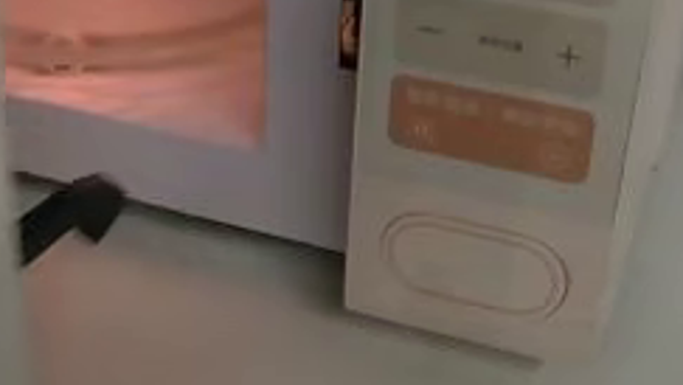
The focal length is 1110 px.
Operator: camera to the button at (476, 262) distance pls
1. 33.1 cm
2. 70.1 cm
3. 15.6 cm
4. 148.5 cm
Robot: 1.
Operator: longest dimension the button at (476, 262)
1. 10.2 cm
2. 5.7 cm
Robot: 2.
